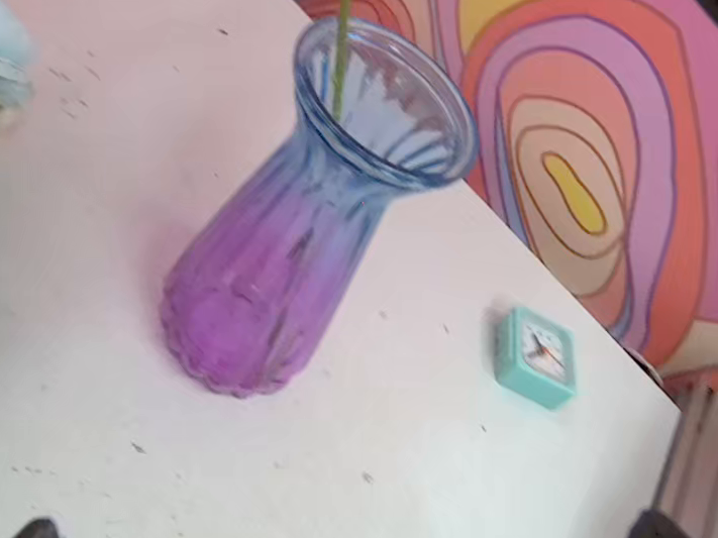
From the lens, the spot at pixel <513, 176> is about 73.9 centimetres away.
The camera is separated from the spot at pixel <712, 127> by 60.3 centimetres.
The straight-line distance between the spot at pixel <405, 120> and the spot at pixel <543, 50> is 37.8 centimetres.
